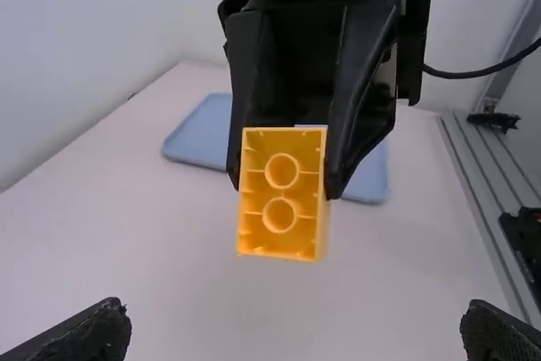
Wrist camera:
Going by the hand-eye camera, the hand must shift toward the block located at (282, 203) up.
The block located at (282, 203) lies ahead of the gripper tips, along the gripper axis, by 4cm.
